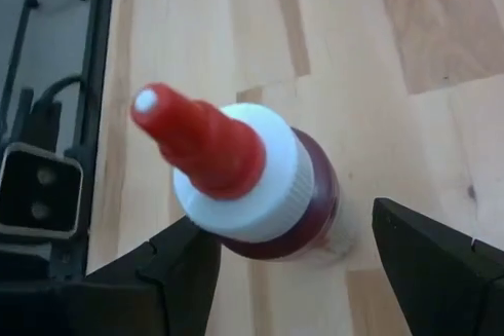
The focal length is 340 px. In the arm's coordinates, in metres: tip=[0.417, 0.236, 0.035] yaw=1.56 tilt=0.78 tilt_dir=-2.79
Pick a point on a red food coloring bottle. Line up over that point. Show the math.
Red food coloring bottle: at (246, 186)
Spot straight below the gripper: (299, 210)
Gap right in the image ≈ 0.001 m
Gap up in the image ≈ -0.004 m
Image right, in the arm's axes = (cos(yaw), sin(yaw)) = (cos(1.56), sin(1.56)) = (0.011, 1.000)
Image up, in the arm's axes = (-sin(yaw), cos(yaw)) = (-1.000, 0.011)
Move = gap right · image right + gap up · image up = 0.001 · (0.011, 1.000) + (-0.004) · (-1.000, 0.011) = (0.004, 0.001) m
Goal = tip + move = (0.417, 0.236) + (0.004, 0.001) = (0.421, 0.237) m
Distance to move = √(0.004² + 0.001²) = 0.004 m
Lined up before the move (within 0.02 m)? 0.004 < 0.02, so yes
